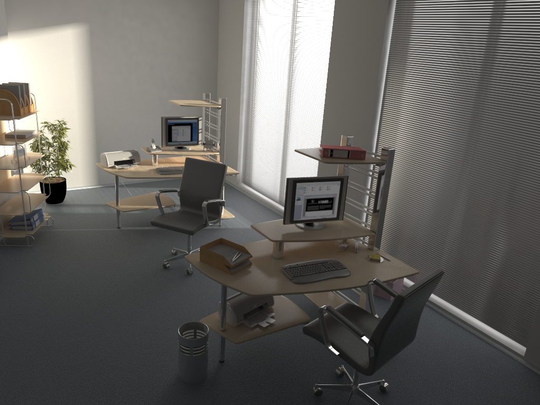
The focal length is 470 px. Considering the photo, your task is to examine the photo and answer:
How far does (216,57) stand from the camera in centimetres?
747

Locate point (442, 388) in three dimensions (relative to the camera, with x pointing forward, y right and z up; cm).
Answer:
(335, 123, -134)

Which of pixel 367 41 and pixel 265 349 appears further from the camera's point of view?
pixel 367 41

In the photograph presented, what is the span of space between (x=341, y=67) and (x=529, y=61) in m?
2.02

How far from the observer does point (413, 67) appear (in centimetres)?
434

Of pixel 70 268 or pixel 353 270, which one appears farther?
pixel 70 268

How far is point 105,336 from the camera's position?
145 inches

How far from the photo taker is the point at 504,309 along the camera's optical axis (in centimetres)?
386

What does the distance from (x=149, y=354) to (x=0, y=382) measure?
98 centimetres

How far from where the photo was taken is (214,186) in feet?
15.7

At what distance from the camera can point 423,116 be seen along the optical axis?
4.32m

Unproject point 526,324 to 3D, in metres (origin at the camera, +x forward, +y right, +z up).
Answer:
(3.72, 2.04, -0.97)

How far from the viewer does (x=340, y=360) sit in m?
3.57

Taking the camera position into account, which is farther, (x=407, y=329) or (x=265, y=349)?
(x=265, y=349)

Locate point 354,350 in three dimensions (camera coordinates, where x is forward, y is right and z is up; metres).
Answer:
(2.88, 0.52, -0.91)

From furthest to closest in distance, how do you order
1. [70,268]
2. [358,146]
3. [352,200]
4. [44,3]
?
[44,3] → [358,146] → [70,268] → [352,200]

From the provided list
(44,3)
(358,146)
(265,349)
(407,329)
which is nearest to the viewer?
(407,329)

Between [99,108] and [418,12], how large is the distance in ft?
15.1

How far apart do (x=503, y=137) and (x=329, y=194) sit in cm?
144

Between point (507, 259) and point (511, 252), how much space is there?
0.23 ft

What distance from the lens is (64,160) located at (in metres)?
6.34

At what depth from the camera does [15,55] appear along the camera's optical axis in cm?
602

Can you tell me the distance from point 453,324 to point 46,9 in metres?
6.06
